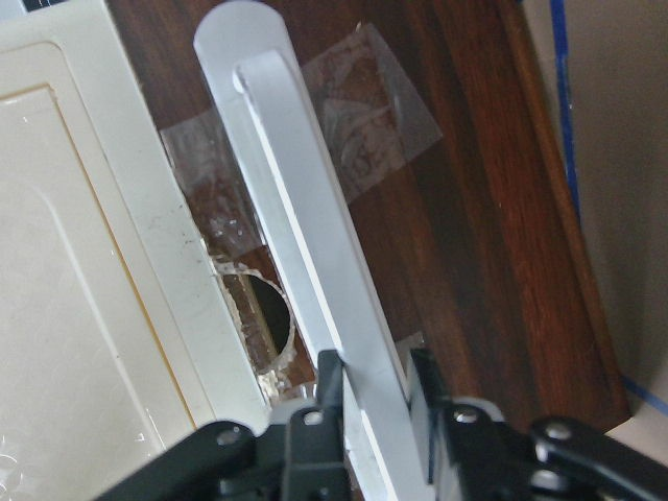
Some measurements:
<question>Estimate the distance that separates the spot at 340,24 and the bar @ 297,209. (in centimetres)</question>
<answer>14.5 centimetres or so.</answer>
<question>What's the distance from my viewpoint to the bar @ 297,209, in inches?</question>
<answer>Looks like 5.3 inches.</answer>
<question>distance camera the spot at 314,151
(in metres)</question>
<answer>Depth: 0.133 metres.</answer>
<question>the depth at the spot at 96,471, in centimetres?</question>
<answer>I'd estimate 24.9 centimetres.</answer>
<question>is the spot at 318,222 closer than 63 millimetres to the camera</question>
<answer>no</answer>
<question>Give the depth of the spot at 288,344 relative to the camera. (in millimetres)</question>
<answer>251 millimetres, roughly.</answer>
